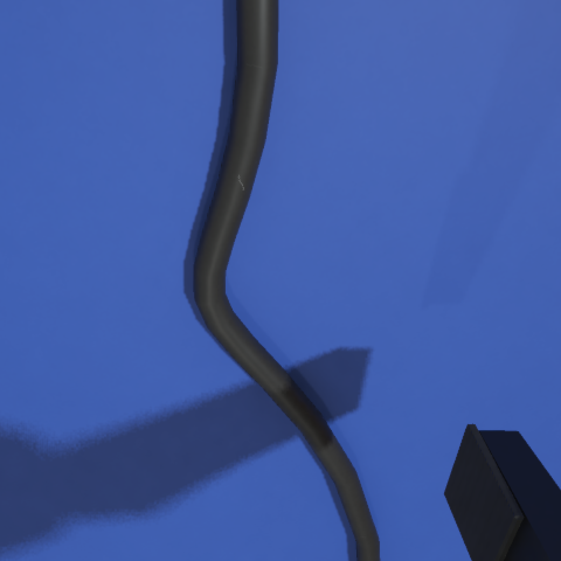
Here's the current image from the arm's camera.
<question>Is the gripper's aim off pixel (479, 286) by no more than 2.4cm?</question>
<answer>Nope.</answer>
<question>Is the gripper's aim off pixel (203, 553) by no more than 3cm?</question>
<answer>Nope.</answer>
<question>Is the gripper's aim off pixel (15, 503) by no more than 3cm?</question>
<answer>Nope.</answer>
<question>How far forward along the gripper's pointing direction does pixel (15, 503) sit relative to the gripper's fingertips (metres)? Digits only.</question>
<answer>0.026</answer>
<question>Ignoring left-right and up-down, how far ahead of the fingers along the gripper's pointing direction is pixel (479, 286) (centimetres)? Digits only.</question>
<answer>2.7</answer>
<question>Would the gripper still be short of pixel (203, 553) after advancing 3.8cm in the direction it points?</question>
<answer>Nope.</answer>
